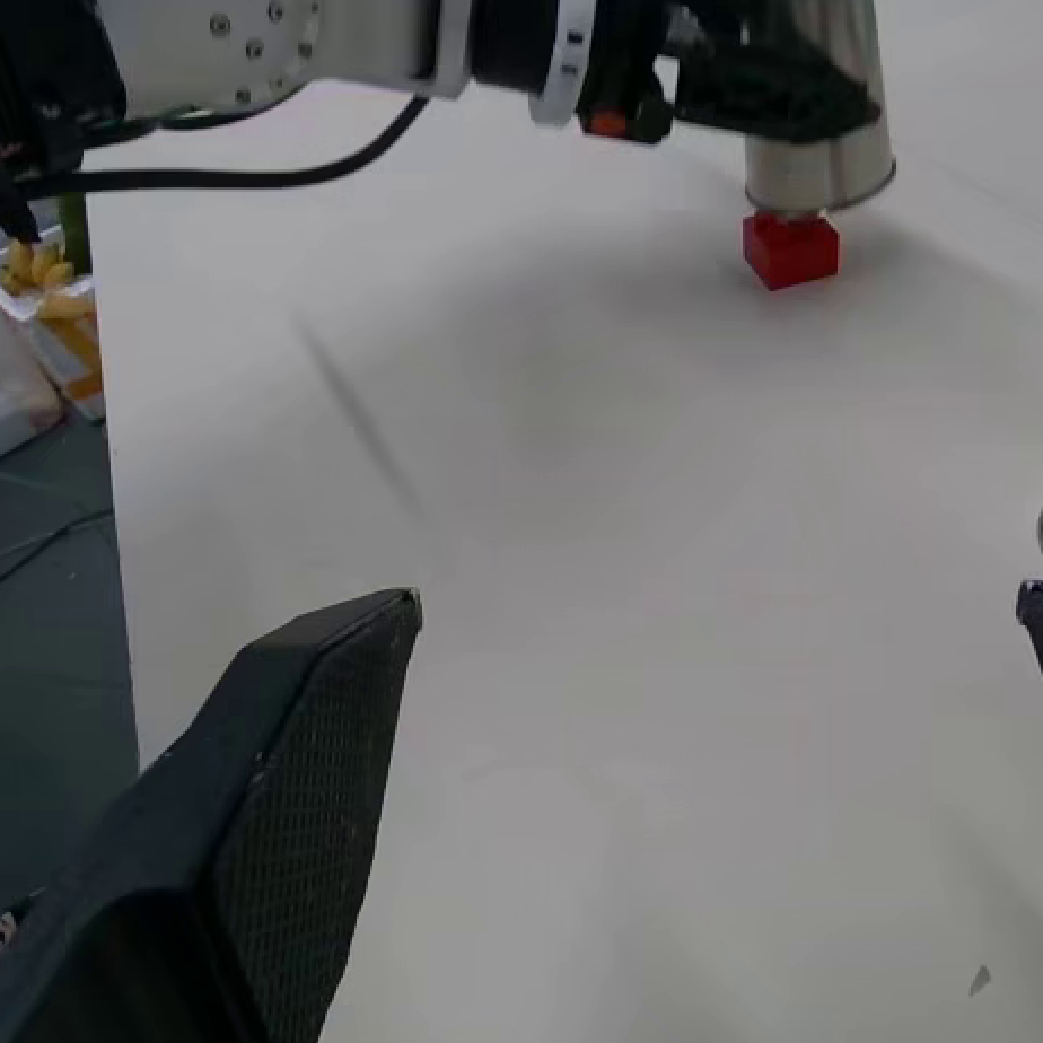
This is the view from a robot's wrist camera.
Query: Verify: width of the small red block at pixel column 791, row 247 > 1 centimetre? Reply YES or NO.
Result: YES
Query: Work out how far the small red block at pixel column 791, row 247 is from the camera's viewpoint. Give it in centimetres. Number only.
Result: 36.0
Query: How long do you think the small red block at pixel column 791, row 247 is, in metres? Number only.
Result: 0.039
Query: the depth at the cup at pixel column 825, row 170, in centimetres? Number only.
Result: 34.4
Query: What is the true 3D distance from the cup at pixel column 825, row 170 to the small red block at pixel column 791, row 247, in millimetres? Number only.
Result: 31
